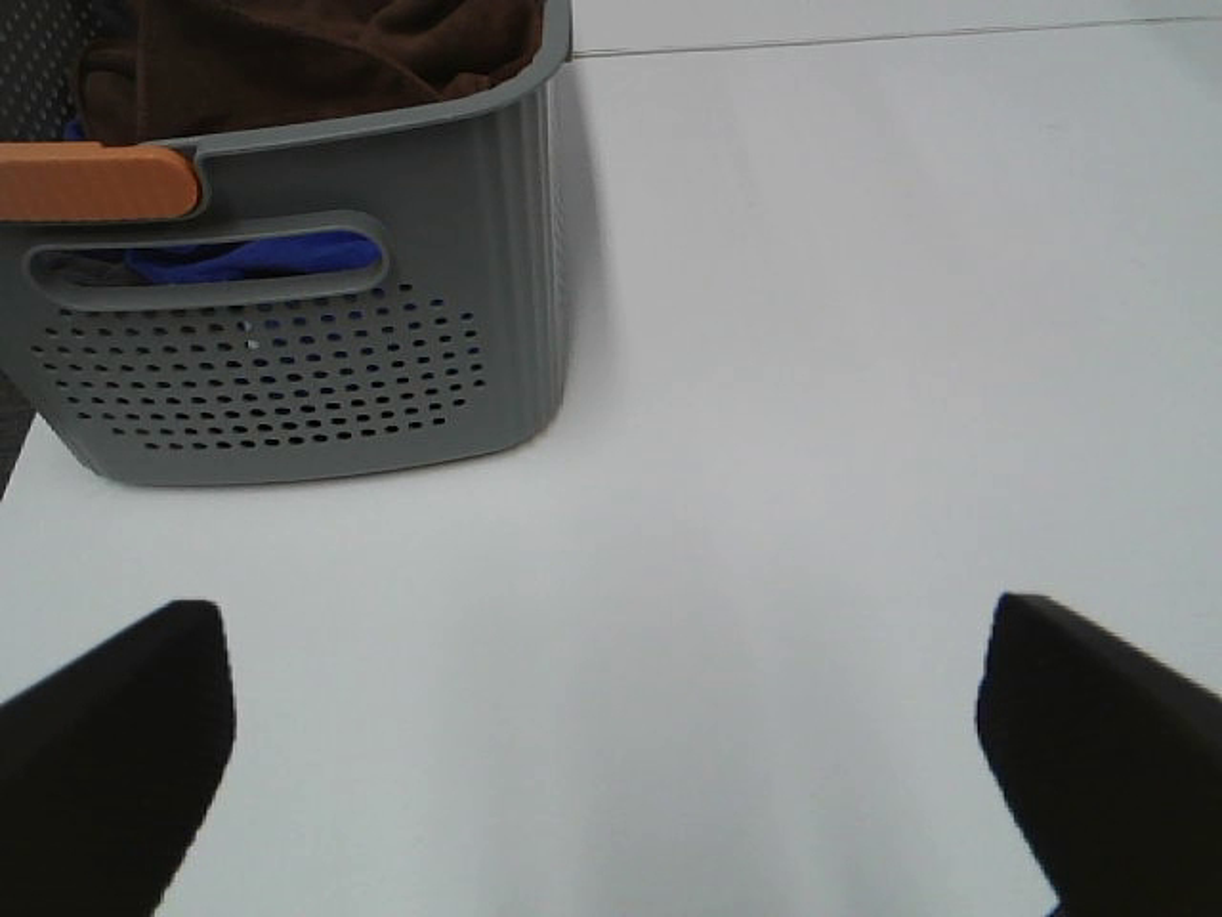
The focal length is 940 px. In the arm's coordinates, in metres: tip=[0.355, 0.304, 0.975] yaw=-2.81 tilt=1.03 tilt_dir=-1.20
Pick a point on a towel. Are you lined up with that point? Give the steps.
Towel: at (327, 58)
Where the gripper would land if it went straight down: below the image
Gap right in the image ≈ -0.142 m
Gap up in the image ≈ 0.379 m
Image right, in the arm's axes = (cos(yaw), sin(yaw)) = (cos(-2.81), sin(-2.81)) = (-0.946, -0.326)
Image up, in the arm's axes = (-sin(yaw), cos(yaw)) = (0.326, -0.946)
Move = gap right × image right + gap up × image up = -0.142 × (-0.946, -0.326) + 0.379 × (0.326, -0.946) = (0.258, -0.312) m
New position = tip + move = (0.355, 0.304) + (0.258, -0.312) = (0.613, -0.008) m
Length of the move = √(0.258² + (-0.312)²) = 0.405 m
Lined up (within 0.02 m)? 0.405 ≥ 0.02, so no
